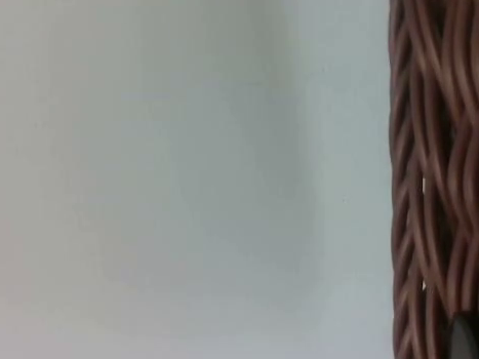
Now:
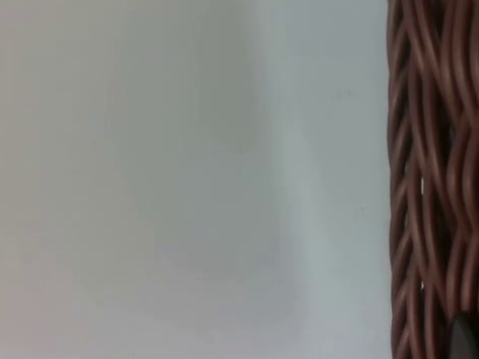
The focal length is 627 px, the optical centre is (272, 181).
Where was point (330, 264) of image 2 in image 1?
[308, 267]
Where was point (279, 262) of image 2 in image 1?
[251, 270]
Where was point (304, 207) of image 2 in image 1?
[277, 207]
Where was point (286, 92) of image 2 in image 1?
[252, 75]
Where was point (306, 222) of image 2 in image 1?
[279, 223]
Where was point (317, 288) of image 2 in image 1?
[294, 296]
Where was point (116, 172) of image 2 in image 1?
[54, 182]
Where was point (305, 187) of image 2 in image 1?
[277, 183]
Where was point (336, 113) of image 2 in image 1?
[310, 96]
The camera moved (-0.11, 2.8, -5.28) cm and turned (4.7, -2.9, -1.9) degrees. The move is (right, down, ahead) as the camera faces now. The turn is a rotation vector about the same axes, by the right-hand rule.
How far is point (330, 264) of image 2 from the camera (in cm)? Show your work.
Match in image 1: (308, 267)
Lens distortion: small
Without the rotation = (308, 267) rotated by (-4.7, 2.9, 1.9) degrees = (337, 322)
Parallax in y = 322 − 264 = 58 px
Pixels from centre = 322 − 181 = 141 px
Depth = (focal length × move down − pixels from centre × move ahead) ÷ parallax = (627 × 2.8 − 141 × (-5.28)) ÷ 58 = (1755.6 − (-744.48)) ÷ 58 = 2500.08 ÷ 58 = 43.1 cm
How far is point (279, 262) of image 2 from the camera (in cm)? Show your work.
Match in image 1: (251, 270)
Lens distortion: small
Without the rotation = (251, 270) rotated by (-4.7, 2.9, 1.9) degrees = (279, 323)
Parallax in y = 323 − 262 = 61 px
Pixels from centre = 323 − 181 = 142 px
Depth = (focal length × move down − pixels from centre × move ahead) ÷ parallax = (627 × 2.8 − 142 × (-5.28)) ÷ 61 = (1755.6 − (-749.76)) ÷ 61 = 2505.36 ÷ 61 = 41.1 cm
